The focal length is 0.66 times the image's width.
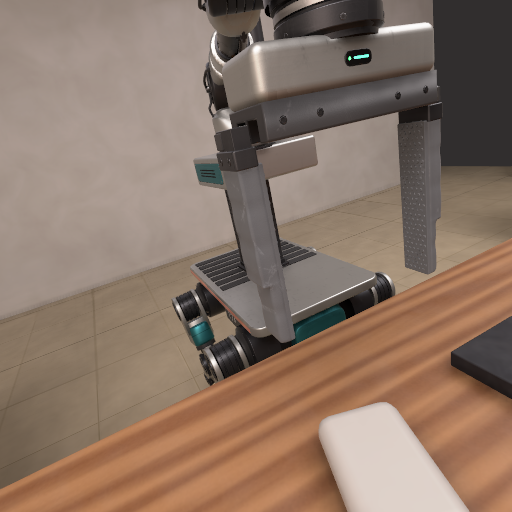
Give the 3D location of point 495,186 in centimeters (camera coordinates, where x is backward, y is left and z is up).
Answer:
(-361.2, -252.4, 73.3)

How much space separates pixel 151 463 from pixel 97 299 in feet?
9.232

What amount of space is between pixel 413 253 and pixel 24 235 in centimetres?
330.7

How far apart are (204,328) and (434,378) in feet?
2.504

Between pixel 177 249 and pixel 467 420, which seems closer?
pixel 467 420

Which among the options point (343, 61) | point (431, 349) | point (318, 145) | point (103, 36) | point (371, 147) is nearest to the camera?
point (343, 61)

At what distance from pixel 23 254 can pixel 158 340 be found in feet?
5.478

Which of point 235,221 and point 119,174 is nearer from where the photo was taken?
point 235,221

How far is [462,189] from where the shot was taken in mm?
3754

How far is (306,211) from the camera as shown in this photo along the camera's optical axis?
4018 mm

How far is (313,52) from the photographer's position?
0.588 ft

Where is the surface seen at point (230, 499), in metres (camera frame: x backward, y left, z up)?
(-0.338, 0.025, -0.240)

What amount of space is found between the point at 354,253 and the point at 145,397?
1.839 meters

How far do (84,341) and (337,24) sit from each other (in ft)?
8.202

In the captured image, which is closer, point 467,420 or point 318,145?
point 467,420

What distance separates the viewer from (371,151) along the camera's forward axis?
4225mm

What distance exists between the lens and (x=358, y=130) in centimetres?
407.0

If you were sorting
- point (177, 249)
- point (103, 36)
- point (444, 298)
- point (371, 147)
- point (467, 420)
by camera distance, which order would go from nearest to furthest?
point (467, 420), point (444, 298), point (103, 36), point (177, 249), point (371, 147)

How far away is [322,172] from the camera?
157.02 inches

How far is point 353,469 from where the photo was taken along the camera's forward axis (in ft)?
1.003

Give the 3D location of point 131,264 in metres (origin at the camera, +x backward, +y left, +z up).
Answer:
(-3.295, 1.197, -0.082)

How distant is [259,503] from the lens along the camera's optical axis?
0.328 m

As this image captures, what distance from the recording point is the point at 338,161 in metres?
4.049
